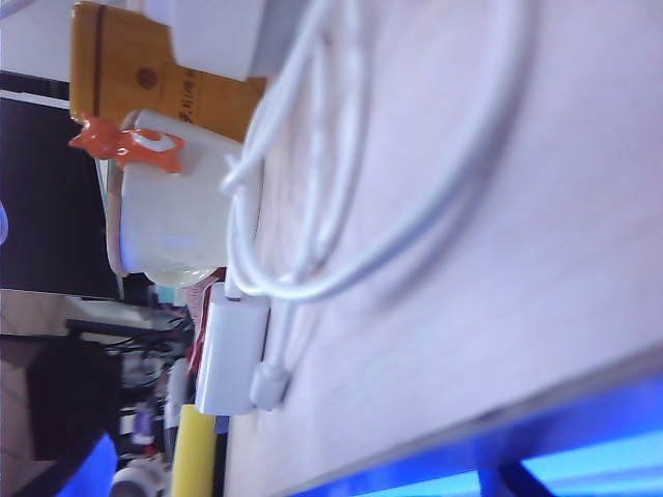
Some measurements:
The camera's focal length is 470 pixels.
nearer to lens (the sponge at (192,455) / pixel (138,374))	The sponge at (192,455).
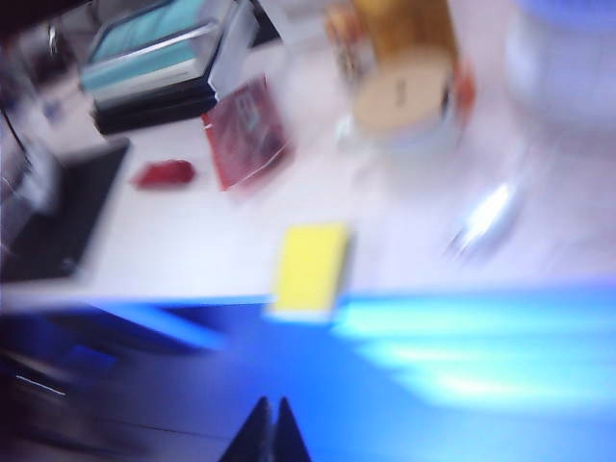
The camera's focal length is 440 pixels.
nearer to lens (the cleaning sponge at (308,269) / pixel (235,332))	The cleaning sponge at (308,269).
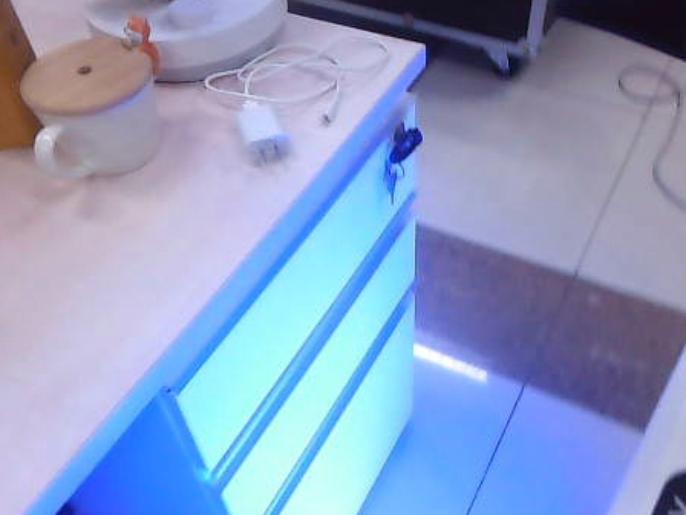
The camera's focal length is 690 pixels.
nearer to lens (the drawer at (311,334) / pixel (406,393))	The drawer at (311,334).
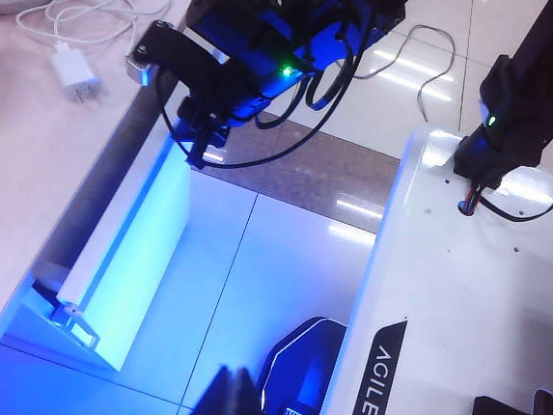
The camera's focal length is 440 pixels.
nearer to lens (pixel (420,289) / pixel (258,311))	Pixel (420,289).
